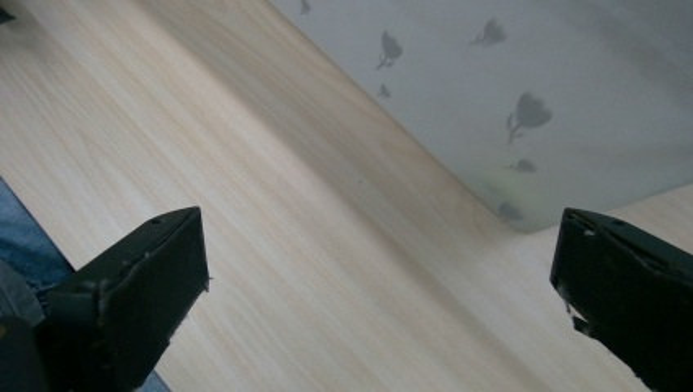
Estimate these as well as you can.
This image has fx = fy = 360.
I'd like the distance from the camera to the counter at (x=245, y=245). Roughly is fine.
~27 cm

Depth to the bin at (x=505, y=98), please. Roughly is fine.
~18 cm

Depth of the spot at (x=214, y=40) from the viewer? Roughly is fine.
~33 cm

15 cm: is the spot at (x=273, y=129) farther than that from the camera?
Yep

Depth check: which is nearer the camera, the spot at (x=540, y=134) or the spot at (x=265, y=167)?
The spot at (x=540, y=134)

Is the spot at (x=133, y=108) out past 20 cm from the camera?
Yep

